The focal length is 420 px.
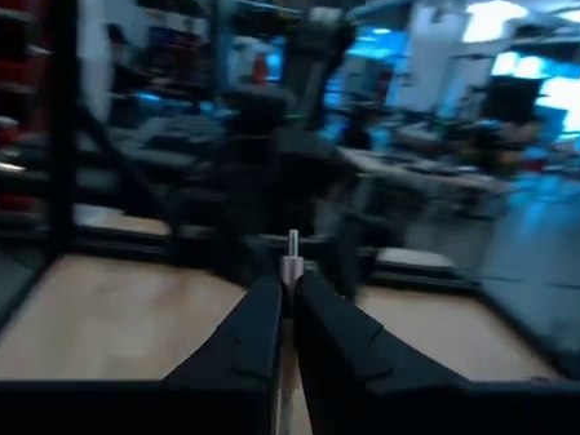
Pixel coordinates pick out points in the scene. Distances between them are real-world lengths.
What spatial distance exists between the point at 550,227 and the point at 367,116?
2.280 m

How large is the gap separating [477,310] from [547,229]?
466.3 centimetres

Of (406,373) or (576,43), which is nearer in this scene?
(406,373)

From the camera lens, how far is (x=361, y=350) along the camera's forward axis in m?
0.067

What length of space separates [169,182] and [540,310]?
9.682 ft

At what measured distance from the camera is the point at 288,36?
0.520m

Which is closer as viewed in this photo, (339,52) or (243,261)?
(243,261)

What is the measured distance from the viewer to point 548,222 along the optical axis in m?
4.745

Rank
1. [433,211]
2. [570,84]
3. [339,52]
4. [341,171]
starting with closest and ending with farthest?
[341,171] < [339,52] < [433,211] < [570,84]

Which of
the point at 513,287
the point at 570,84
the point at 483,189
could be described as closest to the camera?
the point at 483,189

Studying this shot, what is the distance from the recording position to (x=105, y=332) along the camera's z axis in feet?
1.578

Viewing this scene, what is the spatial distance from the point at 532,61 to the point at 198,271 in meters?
5.385

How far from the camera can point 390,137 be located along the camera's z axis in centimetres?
452.4

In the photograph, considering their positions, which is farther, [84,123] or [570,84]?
[570,84]

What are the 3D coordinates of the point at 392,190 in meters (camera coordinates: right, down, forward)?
(0.801, -0.216, 3.457)

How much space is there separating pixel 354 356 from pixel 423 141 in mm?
4420

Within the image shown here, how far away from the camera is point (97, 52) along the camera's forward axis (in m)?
2.487

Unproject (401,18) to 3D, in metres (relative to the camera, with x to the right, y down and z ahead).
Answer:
(1.236, -2.248, 4.883)

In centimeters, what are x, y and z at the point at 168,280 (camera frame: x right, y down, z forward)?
(-18.6, 9.7, 62.3)

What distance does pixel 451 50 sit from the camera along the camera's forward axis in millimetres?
4967

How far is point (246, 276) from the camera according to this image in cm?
29.6

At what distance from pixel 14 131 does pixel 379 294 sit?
84.40 inches

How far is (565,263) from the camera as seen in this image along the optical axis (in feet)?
13.276
